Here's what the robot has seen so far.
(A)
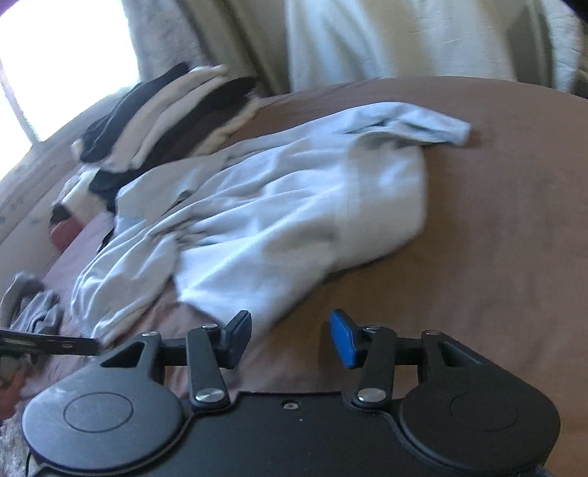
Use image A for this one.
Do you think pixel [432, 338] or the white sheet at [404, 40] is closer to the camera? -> pixel [432, 338]
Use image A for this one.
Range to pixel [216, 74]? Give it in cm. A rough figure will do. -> 52 cm
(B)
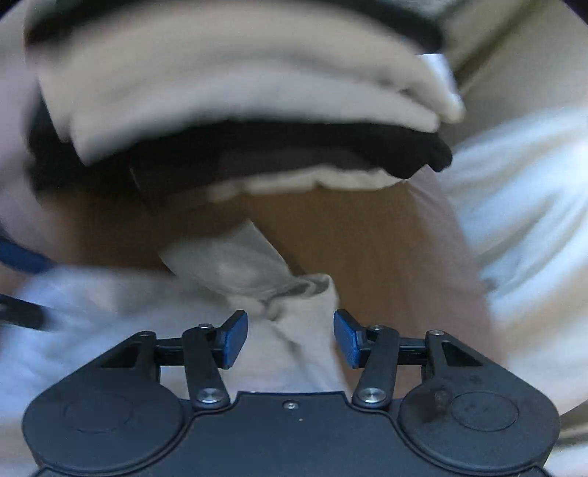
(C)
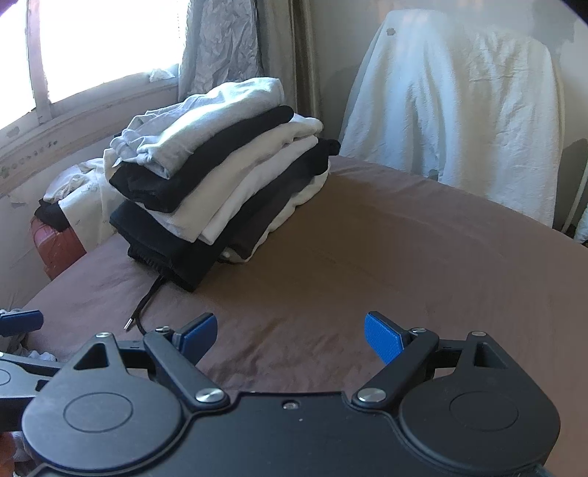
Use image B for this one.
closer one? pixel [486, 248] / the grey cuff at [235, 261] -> the grey cuff at [235, 261]
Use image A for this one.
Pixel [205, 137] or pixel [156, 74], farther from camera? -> pixel [156, 74]
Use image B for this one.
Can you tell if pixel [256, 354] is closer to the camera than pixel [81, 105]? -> no
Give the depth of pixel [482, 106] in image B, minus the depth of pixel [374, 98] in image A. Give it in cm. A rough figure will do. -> 22 cm
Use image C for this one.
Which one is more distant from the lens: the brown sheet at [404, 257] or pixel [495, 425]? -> the brown sheet at [404, 257]
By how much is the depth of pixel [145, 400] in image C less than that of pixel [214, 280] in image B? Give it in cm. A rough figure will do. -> 18 cm
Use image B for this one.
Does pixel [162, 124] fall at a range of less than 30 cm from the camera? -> yes
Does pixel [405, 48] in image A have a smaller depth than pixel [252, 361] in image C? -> no
